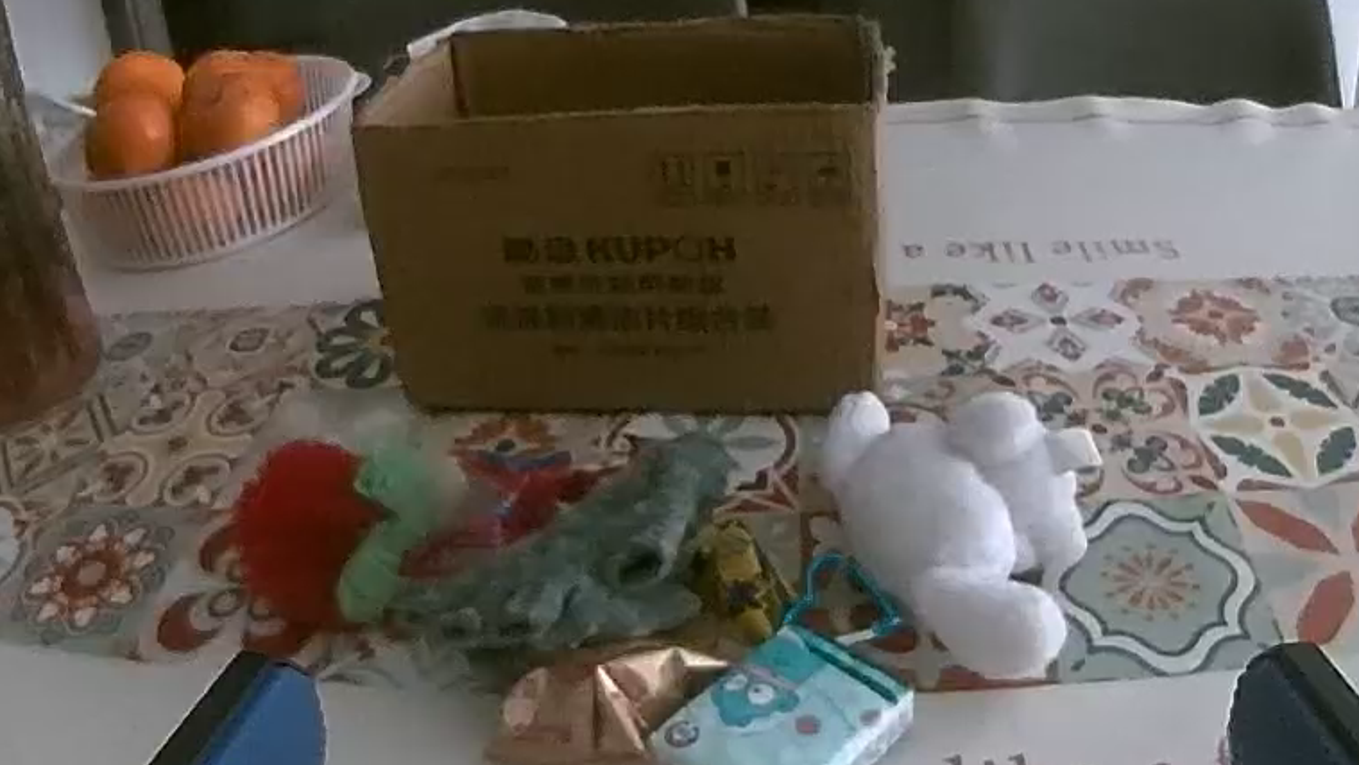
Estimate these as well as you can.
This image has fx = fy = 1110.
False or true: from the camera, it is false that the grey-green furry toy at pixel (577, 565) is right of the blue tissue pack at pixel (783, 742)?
True.

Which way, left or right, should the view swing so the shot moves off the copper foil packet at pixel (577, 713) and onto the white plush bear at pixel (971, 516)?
Right.

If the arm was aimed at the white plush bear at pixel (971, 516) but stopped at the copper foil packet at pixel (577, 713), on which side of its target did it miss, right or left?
Left.

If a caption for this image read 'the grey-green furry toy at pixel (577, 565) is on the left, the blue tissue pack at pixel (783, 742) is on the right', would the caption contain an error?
No.

